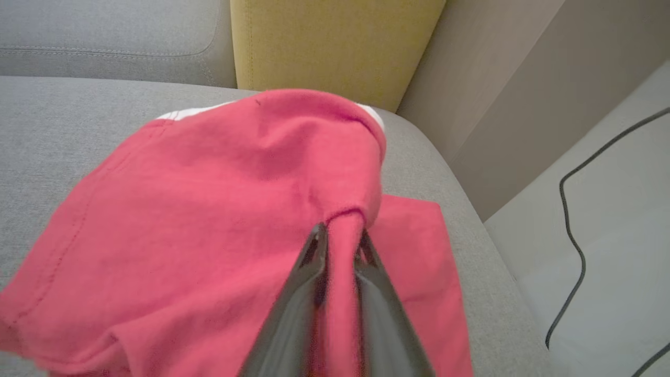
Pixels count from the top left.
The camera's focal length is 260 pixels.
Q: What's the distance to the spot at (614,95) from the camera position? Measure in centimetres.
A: 39.5 cm.
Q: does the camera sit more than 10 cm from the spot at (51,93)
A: Yes.
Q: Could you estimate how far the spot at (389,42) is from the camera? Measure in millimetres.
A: I'd estimate 447 mm.
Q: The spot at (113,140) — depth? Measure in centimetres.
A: Somewhere near 21.0 cm.
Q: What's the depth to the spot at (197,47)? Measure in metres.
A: 0.388 m or so.
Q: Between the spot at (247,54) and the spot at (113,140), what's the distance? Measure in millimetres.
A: Approximately 264 mm.
